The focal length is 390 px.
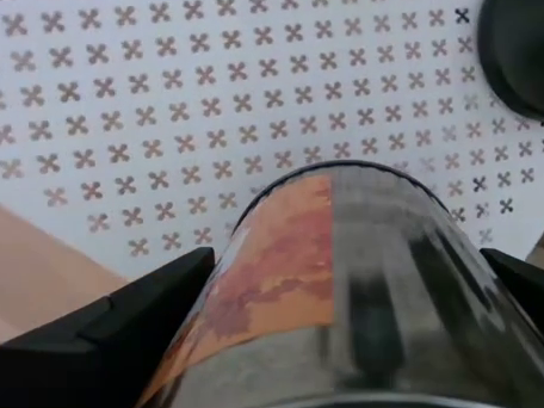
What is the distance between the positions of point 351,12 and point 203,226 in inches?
3.84

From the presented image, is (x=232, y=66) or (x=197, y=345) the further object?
(x=232, y=66)

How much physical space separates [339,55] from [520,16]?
0.227 feet

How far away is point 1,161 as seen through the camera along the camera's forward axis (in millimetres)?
139

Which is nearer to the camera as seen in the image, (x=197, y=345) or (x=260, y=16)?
(x=197, y=345)

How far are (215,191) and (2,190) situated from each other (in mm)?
70

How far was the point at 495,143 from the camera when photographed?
0.152 m

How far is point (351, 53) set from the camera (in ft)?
0.474

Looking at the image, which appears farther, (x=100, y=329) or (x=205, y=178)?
(x=205, y=178)

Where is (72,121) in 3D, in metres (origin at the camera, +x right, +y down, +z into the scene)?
(-0.068, -0.028, 0.140)

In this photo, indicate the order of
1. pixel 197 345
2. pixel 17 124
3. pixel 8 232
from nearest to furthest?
pixel 197 345 → pixel 17 124 → pixel 8 232

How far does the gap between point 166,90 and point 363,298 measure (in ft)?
0.366

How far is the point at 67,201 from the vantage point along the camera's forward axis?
142 millimetres

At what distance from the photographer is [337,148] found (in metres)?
0.148

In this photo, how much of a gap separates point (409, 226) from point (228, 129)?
0.276 ft

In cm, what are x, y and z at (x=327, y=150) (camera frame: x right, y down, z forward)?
(2.2, -2.0, 14.8)

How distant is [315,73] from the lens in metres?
0.144

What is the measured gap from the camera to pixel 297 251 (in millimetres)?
74

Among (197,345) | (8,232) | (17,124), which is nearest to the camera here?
(197,345)

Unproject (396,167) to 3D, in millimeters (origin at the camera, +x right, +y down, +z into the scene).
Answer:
(50, -15, 151)

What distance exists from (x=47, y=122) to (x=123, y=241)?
0.048m

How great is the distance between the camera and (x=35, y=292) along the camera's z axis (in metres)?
0.281

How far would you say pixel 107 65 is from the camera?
0.455ft
